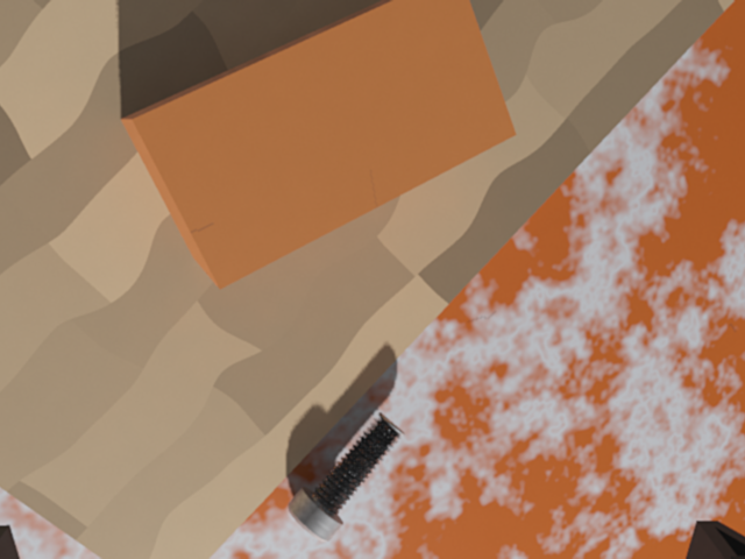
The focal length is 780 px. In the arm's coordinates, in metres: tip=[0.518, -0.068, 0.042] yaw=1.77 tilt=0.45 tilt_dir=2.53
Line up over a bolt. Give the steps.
Bolt: at (342, 481)
Where the gripper would land: (240, 375)
Offset right in the picture ≈ 0.025 m
Offset up in the picture ≈ -0.031 m
Picture right, in the arm's axes = (cos(yaw), sin(yaw)) = (cos(1.77), sin(1.77)) = (-0.198, 0.980)
Picture up, in the arm's axes = (-sin(yaw), cos(yaw)) = (-0.980, -0.198)
Move = offset right · picture right + offset up · picture up = 0.025 · (-0.198, 0.980) + (-0.031) · (-0.980, -0.198) = (0.025, 0.031) m
Goal = tip + move = (0.518, -0.068) + (0.025, 0.031) = (0.543, -0.037) m
Length of the move = √(0.025² + 0.031²) = 0.040 m
Already lined up (within 0.02 m)? 0.040 ≥ 0.02, so no
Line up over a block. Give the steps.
Block: at (320, 131)
Where the gripper would land: (240, 375)
Offset right in the picture ≈ 0.011 m
Offset up in the picture ≈ 0.066 m
Picture right, in the arm's axes = (cos(yaw), sin(yaw)) = (cos(1.77), sin(1.77)) = (-0.198, 0.980)
Picture up, in the arm's axes = (-sin(yaw), cos(yaw)) = (-0.980, -0.198)
Move = offset right · picture right + offset up · picture up = 0.011 · (-0.198, 0.980) + 0.066 · (-0.980, -0.198) = (-0.067, -0.002) m
Goal = tip + move = (0.518, -0.068) + (-0.067, -0.002) = (0.451, -0.070) m
Length of the move = √((-0.067)² + (-0.002)²) = 0.067 m
Already lined up (within 0.02 m)? 0.067 ≥ 0.02, so no
